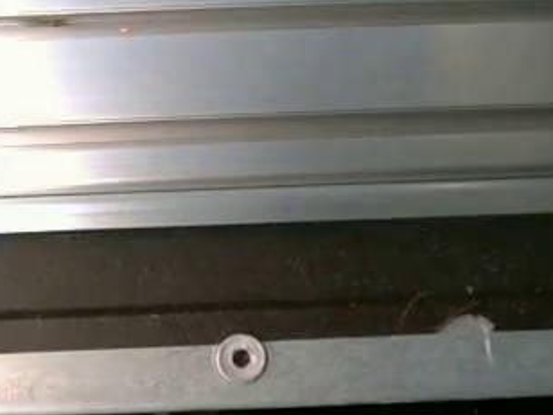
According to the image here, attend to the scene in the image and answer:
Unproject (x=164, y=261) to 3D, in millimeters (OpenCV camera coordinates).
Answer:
(-11, 5, 71)

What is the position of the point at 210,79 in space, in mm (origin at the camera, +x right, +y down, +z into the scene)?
(-23, -45, 257)

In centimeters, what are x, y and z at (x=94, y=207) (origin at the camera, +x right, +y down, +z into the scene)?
(-6.4, 0.0, 25.3)

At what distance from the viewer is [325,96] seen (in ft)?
0.837

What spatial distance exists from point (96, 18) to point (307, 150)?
89 millimetres

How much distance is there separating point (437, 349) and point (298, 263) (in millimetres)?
17

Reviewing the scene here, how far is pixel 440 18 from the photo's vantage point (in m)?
0.256

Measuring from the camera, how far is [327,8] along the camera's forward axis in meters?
0.257

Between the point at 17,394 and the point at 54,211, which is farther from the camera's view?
the point at 54,211

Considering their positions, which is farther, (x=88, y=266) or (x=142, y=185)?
(x=142, y=185)

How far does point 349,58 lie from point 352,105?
0.055ft

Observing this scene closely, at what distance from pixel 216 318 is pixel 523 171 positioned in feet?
0.668

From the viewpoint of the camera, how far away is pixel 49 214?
0.253m

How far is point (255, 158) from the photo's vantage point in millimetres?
254

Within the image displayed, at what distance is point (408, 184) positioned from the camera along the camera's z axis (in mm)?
251

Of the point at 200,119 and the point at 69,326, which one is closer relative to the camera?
the point at 69,326

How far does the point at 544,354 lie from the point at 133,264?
0.043 metres

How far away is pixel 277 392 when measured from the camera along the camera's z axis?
0.234ft

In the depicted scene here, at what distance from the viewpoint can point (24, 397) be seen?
2.83 inches

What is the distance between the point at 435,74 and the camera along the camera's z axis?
0.835ft

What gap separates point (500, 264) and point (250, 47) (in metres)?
0.199
